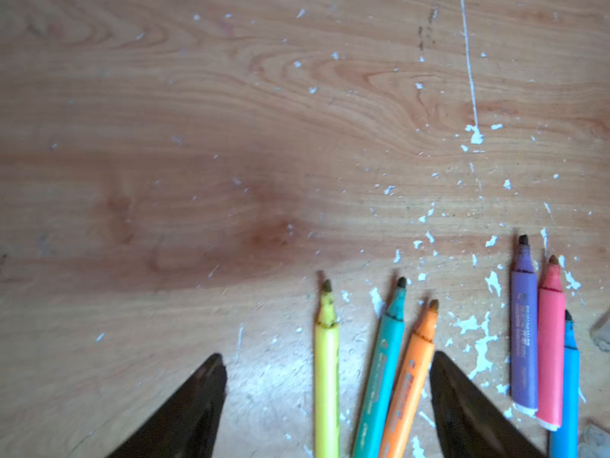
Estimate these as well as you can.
> If this photo were mirrored horizontally, which would appear on the right, the blue pen seen at (371, 423) or the purple pen seen at (524, 279)?
the blue pen
> In standard pixel coordinates, does the yellow pen seen at (325, 328) have a smaller x-coordinate than the orange pen seen at (419, 352)?
yes
> Suppose the purple pen seen at (524, 279) and the orange pen seen at (419, 352) trade spots. Would the purple pen seen at (524, 279) then be the one farther left in the image?
yes
> Would moving the gripper right in the camera's view bring it closer to the pink-red pen seen at (551, 298)?
yes
